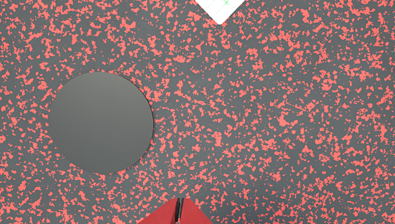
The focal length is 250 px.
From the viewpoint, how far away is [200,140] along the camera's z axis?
24.6 cm

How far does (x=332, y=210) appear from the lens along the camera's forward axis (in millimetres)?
258

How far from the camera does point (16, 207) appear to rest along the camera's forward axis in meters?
0.250

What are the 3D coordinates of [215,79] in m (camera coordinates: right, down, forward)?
(0.017, -0.031, 0.239)

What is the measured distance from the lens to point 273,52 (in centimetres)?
23.7

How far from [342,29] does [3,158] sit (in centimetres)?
34.9

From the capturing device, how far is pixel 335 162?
0.825ft

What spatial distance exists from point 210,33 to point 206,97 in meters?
0.060

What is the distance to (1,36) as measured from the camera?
0.230 metres

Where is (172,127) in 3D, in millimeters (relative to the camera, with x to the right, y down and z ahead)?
(-24, 15, 244)

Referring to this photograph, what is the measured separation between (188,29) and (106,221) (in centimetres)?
20.7

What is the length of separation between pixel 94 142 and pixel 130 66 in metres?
0.080

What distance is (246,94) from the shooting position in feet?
0.791

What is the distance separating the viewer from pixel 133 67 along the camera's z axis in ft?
0.773
